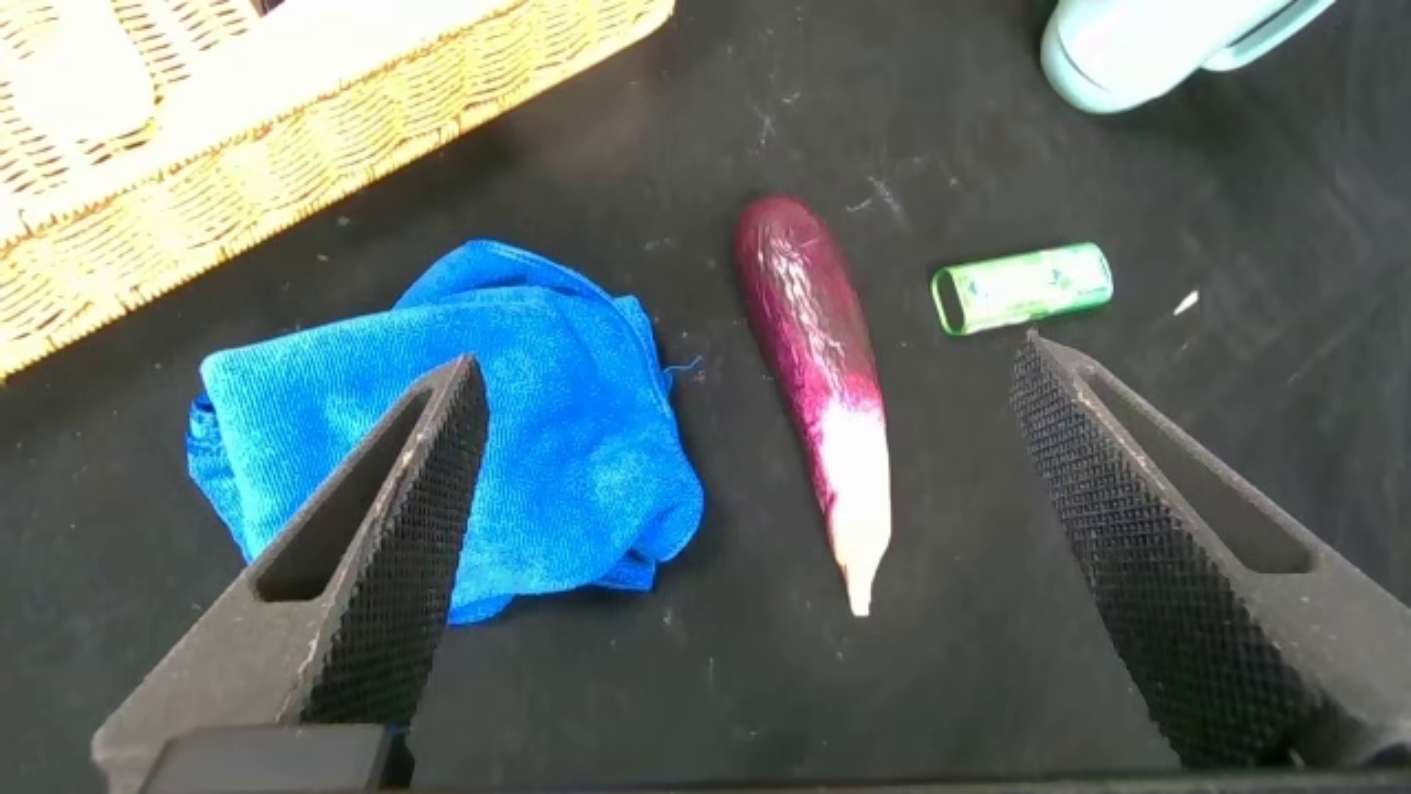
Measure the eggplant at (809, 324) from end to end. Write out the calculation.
Physical size ≈ 14.8 cm
Edge pixels: (765, 200), (887, 545)
Size in pixels = √((887 − 765)² + (545 − 200)²) = 366 px
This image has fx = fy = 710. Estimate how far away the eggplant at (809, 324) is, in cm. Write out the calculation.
Depth = focal length × physical size / size in pixels = 710 × 14.8 / 366 = 28.7 cm
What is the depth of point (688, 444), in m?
0.293
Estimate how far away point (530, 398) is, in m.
0.244
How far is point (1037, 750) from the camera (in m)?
0.290
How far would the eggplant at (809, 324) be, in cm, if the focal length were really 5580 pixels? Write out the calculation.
Depth = focal length × physical size / size in pixels = 5580 × 14.8 / 366 = 225.6 cm
